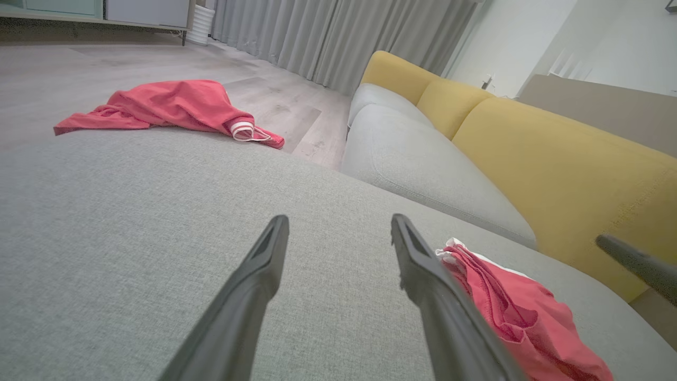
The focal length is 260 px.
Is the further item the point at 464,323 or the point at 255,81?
the point at 255,81

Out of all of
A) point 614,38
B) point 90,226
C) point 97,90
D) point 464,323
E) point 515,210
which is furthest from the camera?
point 614,38

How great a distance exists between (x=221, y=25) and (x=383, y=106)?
3021 mm

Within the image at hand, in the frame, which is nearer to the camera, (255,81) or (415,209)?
(415,209)

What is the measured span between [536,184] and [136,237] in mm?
1078

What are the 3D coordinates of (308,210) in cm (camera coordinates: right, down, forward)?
(-3.9, 1.1, 32.4)

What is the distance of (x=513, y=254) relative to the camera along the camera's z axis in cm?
45.5

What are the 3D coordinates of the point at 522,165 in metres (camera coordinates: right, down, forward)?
(0.696, -0.138, 0.966)

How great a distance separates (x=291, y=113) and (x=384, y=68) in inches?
50.38

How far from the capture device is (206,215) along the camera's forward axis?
25.9 cm

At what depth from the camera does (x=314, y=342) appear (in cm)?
19.8

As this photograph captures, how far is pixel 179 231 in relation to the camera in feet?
0.760

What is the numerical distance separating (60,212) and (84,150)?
11.8 centimetres

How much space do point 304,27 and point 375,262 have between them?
375.3 cm

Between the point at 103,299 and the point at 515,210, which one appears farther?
the point at 515,210

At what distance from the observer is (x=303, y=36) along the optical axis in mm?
3280

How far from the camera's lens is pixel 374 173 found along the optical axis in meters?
0.689

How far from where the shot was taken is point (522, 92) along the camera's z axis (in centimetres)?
166.2

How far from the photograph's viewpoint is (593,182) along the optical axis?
27.16 inches

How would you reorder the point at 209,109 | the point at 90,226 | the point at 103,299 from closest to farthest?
the point at 103,299, the point at 90,226, the point at 209,109

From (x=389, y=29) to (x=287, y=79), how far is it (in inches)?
57.37

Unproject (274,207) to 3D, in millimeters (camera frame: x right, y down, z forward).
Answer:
(-76, 6, 306)

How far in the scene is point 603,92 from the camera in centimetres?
110.9
